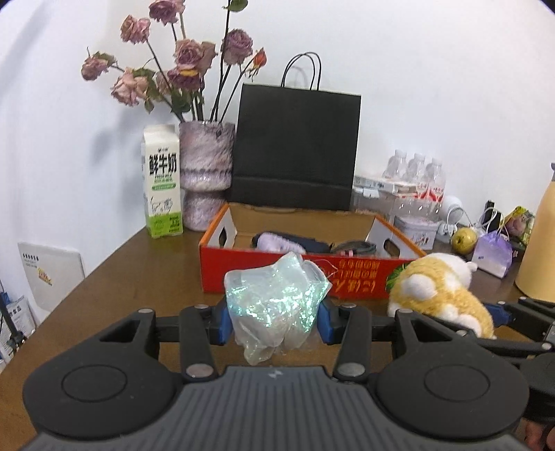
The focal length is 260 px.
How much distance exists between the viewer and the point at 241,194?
1.765ft

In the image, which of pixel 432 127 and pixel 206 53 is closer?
pixel 206 53

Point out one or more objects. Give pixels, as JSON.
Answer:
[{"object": "box", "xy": [260, 261]}, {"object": "film bag", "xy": [273, 305]}]

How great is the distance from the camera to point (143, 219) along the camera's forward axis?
0.67 m

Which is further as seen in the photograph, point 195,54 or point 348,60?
point 348,60

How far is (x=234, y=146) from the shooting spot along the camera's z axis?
21.14 inches

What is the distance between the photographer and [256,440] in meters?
0.04

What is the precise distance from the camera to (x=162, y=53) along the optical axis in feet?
1.70

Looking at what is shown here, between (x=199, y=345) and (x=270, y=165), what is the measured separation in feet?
1.58

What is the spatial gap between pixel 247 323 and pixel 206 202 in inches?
18.17

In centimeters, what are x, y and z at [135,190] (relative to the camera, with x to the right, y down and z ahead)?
(-39.1, -11.3, 64.1)

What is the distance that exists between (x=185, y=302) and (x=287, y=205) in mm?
307

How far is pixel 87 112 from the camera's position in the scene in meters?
0.56

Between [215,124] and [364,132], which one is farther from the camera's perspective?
[364,132]

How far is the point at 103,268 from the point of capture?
367 millimetres

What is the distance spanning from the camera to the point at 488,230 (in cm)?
62.7

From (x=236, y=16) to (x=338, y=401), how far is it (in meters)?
0.75

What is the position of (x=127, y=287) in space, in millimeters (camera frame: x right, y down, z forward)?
(-219, 82, 331)
